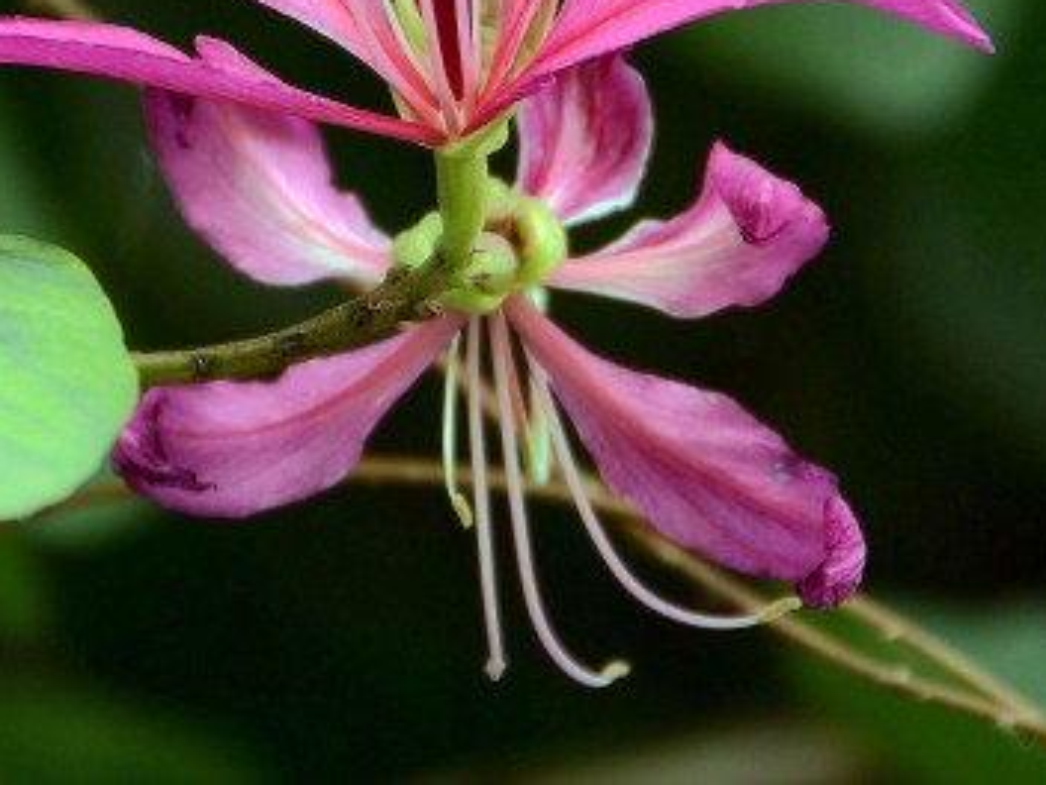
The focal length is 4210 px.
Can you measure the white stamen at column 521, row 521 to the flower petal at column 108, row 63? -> Approximately 5.7 cm
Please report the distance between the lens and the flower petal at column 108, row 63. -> Approximately 34.5 cm
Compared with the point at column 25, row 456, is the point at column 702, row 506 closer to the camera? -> Nope
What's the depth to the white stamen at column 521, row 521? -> Approximately 36.6 cm
